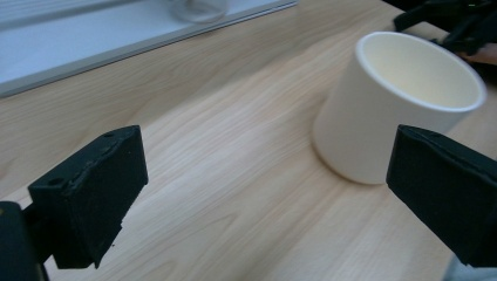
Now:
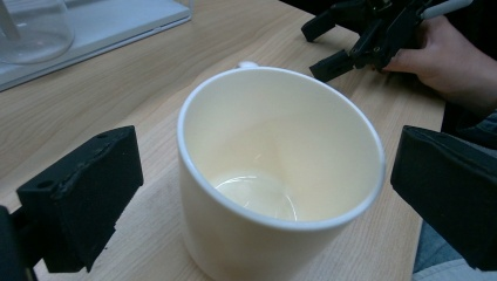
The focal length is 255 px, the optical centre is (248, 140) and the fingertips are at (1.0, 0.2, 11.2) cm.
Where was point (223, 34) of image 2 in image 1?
[324, 18]
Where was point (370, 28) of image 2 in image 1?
[464, 22]
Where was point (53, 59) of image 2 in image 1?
[213, 21]
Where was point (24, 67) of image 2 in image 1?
[194, 25]
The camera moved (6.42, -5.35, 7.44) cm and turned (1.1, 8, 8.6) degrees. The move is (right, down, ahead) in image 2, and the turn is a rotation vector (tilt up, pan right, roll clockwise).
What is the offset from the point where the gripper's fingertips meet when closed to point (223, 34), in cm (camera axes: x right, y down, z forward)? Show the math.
Match in image 1: (324, 18)
Lens distortion: small
Corrected for the turn = (324, 18) rotated by (-1.1, -8, -8.6) degrees = (268, 20)
Disparity in x = 268 − 223 = 45 px
Pixels from centre = 268 − 248 = 20 px
Depth = (focal length × move right − pixels from centre × move ahead) / disparity = (255 × 6.42 − 20 × 7.44) / 45 = (1637.1 − 148.8) / 45 = 1488.3 / 45 = 33.1 cm
Right of the camera ≈ -3.3 cm
Down from the camera ≈ -13.9 cm
From the fingertips = (right, down, depth) − fingertips = (-3.3, -13.9, 33.1) − (1.0, 0.2, 11.2) = (-4.3, -14.1, 21.9) cm
Between the fingers? no
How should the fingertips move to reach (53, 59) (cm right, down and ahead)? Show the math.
Match in image 1: (213, 21)
Lens distortion: small
Corrected for the turn = (213, 21) rotated by (-1.1, -8, -8.6) degrees = (159, 32)
Disparity in x = 159 − 53 = 106 px
Pixels from centre = 159 − 248 = -89 px
Depth = (focal length × move right − pixels from centre × move ahead) / disparity = (255 × 6.42 − (-89) × 7.44) / 106 = (1637.1 − (-662.16)) / 106 = 2299.26 / 106 = 21.7 cm
Right of the camera ≈ -16.8 cm
Down from the camera ≈ -7.0 cm
From the fingertips = (right, down, depth) − fingertips = (-16.8, -7.0, 21.7) − (1.0, 0.2, 11.2) = (-17.8, -7.2, 10.5) cm
Between the fingers? no
